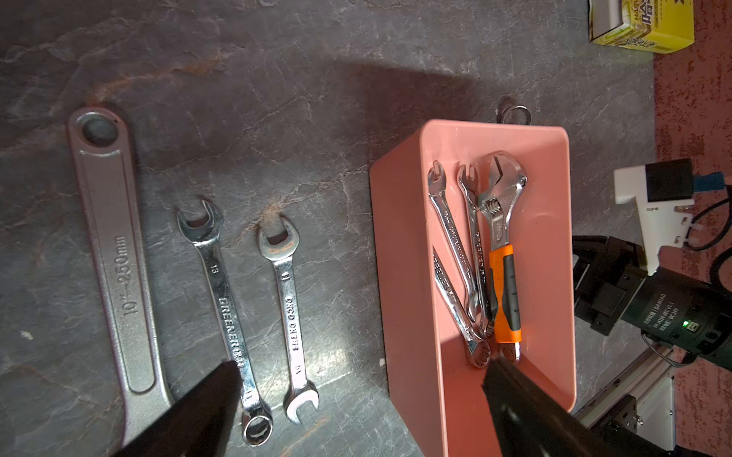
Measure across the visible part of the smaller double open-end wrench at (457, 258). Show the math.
Real size: about 16.3 cm
Edges: (432, 167), (475, 321)
Apparent size = sqrt((475 - 432)^2 + (321 - 167)^2) = 160 px
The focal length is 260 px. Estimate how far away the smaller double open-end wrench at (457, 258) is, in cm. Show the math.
Depth = focal length * real size / apparent size = 260 * 16.3 / 160 = 26.5 cm
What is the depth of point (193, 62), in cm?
17.0
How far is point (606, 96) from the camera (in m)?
0.412
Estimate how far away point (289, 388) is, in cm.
20.3
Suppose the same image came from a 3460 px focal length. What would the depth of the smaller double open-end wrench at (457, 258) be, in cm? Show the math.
Depth = focal length * real size / apparent size = 3460 * 16.3 / 160 = 352.5 cm
